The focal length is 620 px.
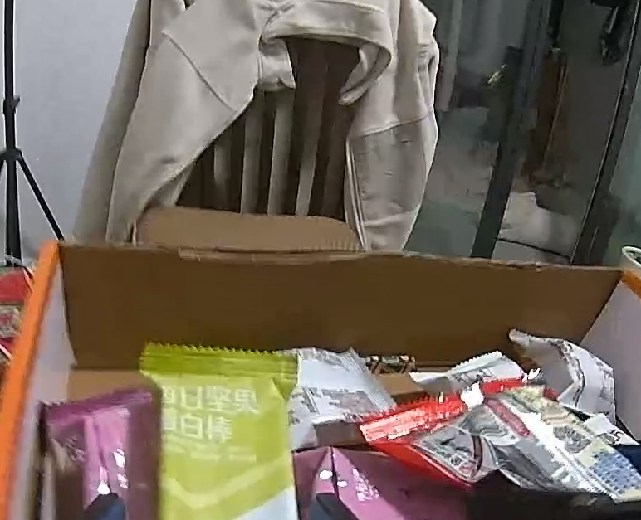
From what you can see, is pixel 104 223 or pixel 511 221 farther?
pixel 511 221

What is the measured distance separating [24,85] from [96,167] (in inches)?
20.48

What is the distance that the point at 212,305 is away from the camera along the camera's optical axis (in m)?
0.277

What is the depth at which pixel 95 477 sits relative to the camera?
0.581 ft

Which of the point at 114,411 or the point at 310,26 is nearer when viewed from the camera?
the point at 114,411

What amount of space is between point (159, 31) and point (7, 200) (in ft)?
2.441

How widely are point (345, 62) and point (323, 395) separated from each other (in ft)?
2.665

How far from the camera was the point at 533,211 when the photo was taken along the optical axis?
2.525 metres

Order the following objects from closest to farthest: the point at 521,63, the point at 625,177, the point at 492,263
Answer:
the point at 492,263 → the point at 521,63 → the point at 625,177

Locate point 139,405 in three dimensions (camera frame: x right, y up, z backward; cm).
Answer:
(-6.1, -4.9, -19.9)

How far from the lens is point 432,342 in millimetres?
320

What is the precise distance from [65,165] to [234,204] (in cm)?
63.6

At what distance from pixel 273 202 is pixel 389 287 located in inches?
30.46

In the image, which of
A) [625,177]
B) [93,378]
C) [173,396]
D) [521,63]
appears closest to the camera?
[173,396]

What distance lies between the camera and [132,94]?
919 mm

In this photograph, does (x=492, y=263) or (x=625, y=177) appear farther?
(x=625, y=177)

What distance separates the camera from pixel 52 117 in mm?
1370

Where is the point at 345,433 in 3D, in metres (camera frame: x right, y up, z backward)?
(0.010, -0.065, -0.230)

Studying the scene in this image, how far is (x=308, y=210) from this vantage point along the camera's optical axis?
3.519 feet

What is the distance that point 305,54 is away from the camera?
0.962 metres

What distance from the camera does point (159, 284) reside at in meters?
0.266

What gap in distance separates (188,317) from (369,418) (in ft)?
0.326

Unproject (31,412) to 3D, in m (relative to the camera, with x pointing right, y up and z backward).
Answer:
(-0.086, -0.044, -0.166)
